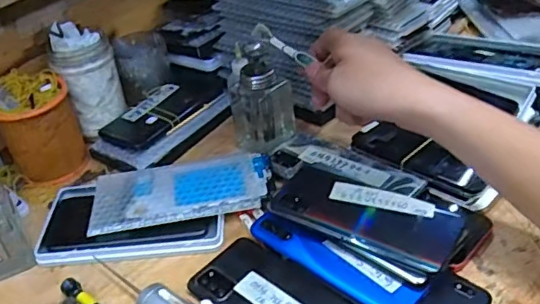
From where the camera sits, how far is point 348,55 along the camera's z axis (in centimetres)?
45.2

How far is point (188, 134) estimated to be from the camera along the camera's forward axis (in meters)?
0.63

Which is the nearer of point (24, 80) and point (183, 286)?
point (183, 286)

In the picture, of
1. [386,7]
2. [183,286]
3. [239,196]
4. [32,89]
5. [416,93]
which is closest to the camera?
[416,93]

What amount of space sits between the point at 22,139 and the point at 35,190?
6.7cm

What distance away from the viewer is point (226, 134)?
0.66 meters

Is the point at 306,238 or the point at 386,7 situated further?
the point at 386,7

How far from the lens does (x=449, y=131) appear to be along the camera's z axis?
0.41 m

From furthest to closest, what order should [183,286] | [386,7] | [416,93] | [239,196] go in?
[386,7]
[239,196]
[183,286]
[416,93]

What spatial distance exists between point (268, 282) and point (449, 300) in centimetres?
14.2

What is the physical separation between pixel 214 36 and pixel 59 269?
0.36 meters

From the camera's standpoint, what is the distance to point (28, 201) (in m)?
0.59

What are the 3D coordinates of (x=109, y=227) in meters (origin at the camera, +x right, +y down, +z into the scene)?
(-0.155, 0.072, 0.511)

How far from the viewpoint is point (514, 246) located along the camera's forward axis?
0.47 metres

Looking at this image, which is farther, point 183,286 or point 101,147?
point 101,147

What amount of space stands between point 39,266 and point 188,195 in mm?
156

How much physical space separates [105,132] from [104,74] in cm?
6.8

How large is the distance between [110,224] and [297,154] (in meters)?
0.21

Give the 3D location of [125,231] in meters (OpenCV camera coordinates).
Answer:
(-0.140, 0.077, 0.514)

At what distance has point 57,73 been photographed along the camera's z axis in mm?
600

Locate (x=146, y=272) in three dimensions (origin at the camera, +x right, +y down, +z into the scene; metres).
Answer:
(-0.113, 0.110, 0.486)

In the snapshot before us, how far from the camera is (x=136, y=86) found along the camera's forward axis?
0.68m

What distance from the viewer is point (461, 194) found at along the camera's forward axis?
0.51 meters
